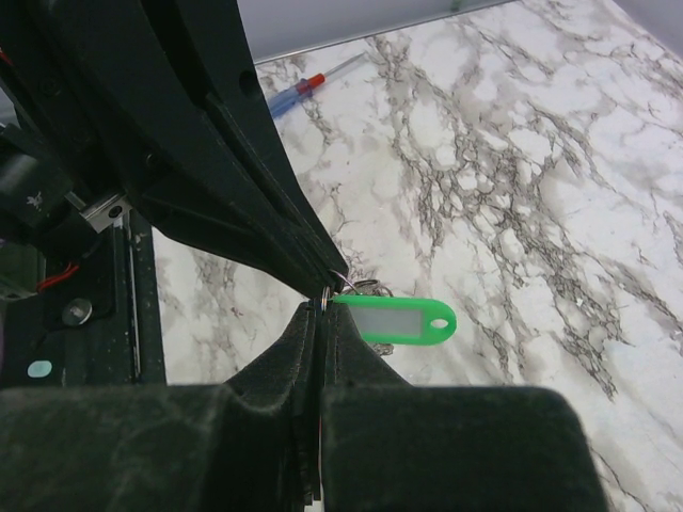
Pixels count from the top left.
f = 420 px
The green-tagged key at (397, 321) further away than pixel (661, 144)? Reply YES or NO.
NO.
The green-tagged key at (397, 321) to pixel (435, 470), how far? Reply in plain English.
It comes to 4.9 inches.
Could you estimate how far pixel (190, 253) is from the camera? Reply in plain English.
Roughly 17.9 inches from the viewpoint.
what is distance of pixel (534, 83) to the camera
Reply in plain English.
Roughly 21.4 inches.
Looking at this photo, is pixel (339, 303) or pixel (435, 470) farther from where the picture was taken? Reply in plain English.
Pixel (339, 303) lies farther out.
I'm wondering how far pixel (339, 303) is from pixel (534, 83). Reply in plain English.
That's roughly 20.9 inches.
